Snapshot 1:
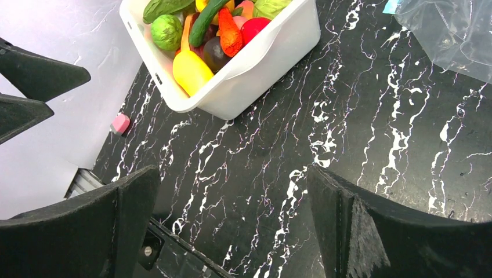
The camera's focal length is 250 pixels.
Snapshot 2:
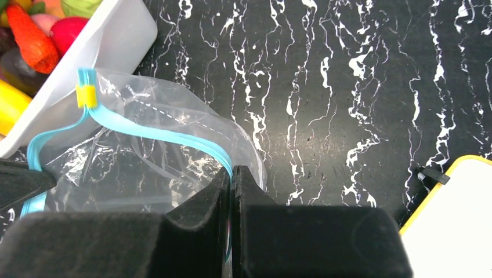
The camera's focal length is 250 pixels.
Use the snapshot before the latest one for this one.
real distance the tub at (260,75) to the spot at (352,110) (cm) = 17.0
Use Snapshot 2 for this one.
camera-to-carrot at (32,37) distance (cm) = 30.6
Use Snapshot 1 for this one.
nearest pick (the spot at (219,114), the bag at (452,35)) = bag at (452,35)
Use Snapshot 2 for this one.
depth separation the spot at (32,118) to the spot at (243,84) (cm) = 13.2
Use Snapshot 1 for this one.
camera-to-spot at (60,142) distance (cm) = 67.8
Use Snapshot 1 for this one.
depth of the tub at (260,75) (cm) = 45.0
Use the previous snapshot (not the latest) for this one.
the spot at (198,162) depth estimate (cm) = 54.7
